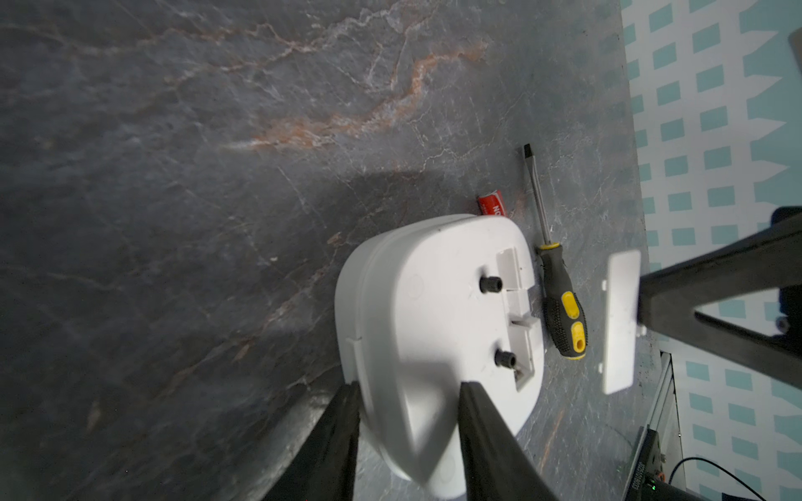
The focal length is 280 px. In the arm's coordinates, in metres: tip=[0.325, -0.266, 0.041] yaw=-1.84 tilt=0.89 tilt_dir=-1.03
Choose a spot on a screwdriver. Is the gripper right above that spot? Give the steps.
Screwdriver: pixel (564, 314)
Going straight down, the gripper lands at: (404, 401)
Error right in the image ≈ 0.161 m
Error up in the image ≈ 0.014 m
Image right, in the arm's axes = (cos(yaw), sin(yaw)) = (cos(-1.84), sin(-1.84)) = (-0.266, -0.964)
Image up, in the arm's axes = (-sin(yaw), cos(yaw)) = (0.964, -0.266)
Move = error right · image right + error up · image up = 0.161 · (-0.266, -0.964) + 0.014 · (0.964, -0.266) = (-0.029, -0.159) m
New position = tip + move = (0.325, -0.266) + (-0.029, -0.159) = (0.296, -0.425) m
Length of the move = √((-0.029)² + (-0.159)²) = 0.162 m
Lined up (within 0.02 m)? 0.162 ≥ 0.02, so no
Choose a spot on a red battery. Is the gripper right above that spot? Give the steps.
Red battery: pixel (491, 202)
Going straight down, the gripper lands at: (404, 401)
Error right in the image ≈ 0.082 m
Error up in the image ≈ 0.082 m
Image right, in the arm's axes = (cos(yaw), sin(yaw)) = (cos(-1.84), sin(-1.84)) = (-0.266, -0.964)
Image up, in the arm's axes = (-sin(yaw), cos(yaw)) = (0.964, -0.266)
Move = error right · image right + error up · image up = 0.082 · (-0.266, -0.964) + 0.082 · (0.964, -0.266) = (0.057, -0.101) m
New position = tip + move = (0.325, -0.266) + (0.057, -0.101) = (0.382, -0.367) m
Length of the move = √(0.057² + (-0.101)²) = 0.116 m
Lined up (within 0.02 m)? 0.116 ≥ 0.02, so no
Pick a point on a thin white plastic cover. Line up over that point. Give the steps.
Thin white plastic cover: pixel (625, 261)
Going straight down, the gripper lands at: (404, 401)
Error right in the image ≈ 0.080 m
Error up in the image ≈ 0.045 m
Image right, in the arm's axes = (cos(yaw), sin(yaw)) = (cos(-1.84), sin(-1.84)) = (-0.266, -0.964)
Image up, in the arm's axes = (-sin(yaw), cos(yaw)) = (0.964, -0.266)
Move = error right · image right + error up · image up = 0.080 · (-0.266, -0.964) + 0.045 · (0.964, -0.266) = (0.022, -0.089) m
New position = tip + move = (0.325, -0.266) + (0.022, -0.089) = (0.347, -0.355) m
Length of the move = √(0.022² + (-0.089)²) = 0.092 m
Lined up before the move (within 0.02 m)? 0.092 ≥ 0.02, so no
